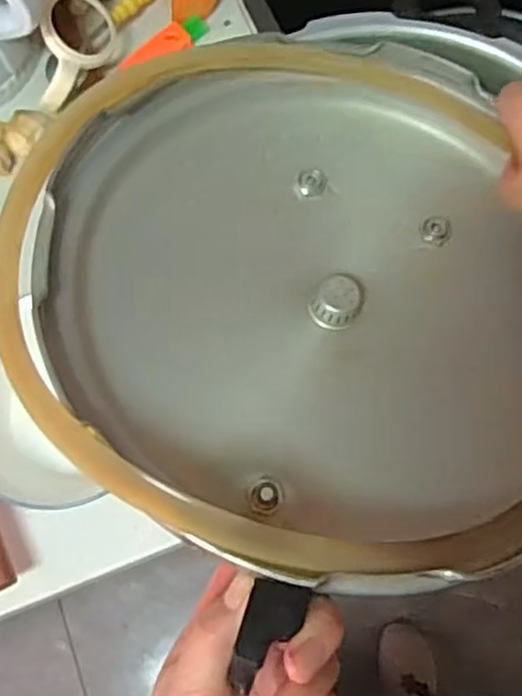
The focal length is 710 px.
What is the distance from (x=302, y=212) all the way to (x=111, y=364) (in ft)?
0.506

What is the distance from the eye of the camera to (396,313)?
1.372 ft

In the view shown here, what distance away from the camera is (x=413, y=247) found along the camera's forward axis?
0.427m

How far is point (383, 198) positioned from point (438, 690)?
1.045 m

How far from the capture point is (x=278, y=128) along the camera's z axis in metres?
0.420

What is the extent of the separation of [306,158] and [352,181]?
0.031 metres

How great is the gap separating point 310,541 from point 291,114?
25.3 centimetres

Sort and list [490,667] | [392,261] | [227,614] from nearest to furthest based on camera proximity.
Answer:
[227,614] → [392,261] → [490,667]

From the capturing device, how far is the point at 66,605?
123.6cm

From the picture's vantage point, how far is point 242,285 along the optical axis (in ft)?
1.330

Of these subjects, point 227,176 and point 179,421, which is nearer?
point 179,421

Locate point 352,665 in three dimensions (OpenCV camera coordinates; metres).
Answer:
(0.154, 0.536, 1.214)

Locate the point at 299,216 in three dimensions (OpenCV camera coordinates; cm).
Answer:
(2.3, -7.9, 42.3)

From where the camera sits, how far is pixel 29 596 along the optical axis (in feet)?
1.715

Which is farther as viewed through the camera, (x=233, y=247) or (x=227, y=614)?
(x=233, y=247)

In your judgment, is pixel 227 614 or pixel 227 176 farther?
pixel 227 176

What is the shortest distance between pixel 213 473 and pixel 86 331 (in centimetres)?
9.3

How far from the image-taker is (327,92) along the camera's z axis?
1.390 feet

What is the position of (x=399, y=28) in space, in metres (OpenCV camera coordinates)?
(0.084, -0.194, 0.424)

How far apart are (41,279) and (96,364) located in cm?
4.8

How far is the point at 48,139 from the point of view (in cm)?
36.0

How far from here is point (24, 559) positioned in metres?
0.528

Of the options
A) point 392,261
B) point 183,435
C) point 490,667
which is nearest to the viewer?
point 183,435
